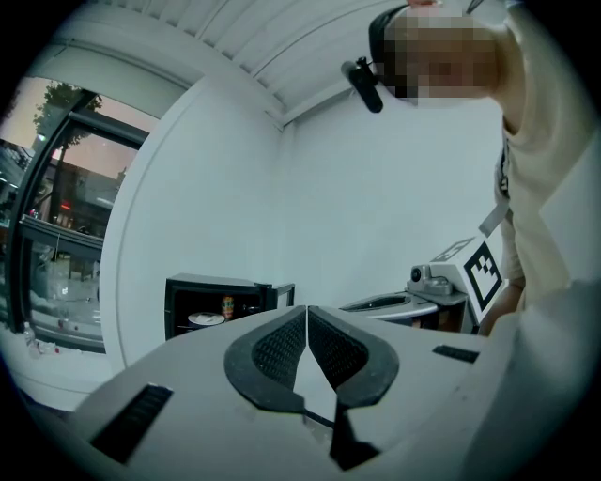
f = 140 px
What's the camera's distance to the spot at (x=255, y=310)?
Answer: 54 cm from the camera.
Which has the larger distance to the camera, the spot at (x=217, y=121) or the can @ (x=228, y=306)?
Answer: The spot at (x=217, y=121) is deeper.
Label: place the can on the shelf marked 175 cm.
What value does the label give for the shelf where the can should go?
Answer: The label gives 175 cm.
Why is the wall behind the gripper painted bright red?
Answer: The wall behind the gripper is actually white, not red.
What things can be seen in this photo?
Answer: Gripper jaws, a person, a window, an open black appliance, a marker cube, a white wall
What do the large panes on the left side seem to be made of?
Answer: They seem to be made of glass set in a dark frame.
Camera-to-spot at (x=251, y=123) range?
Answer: 106 cm or so.
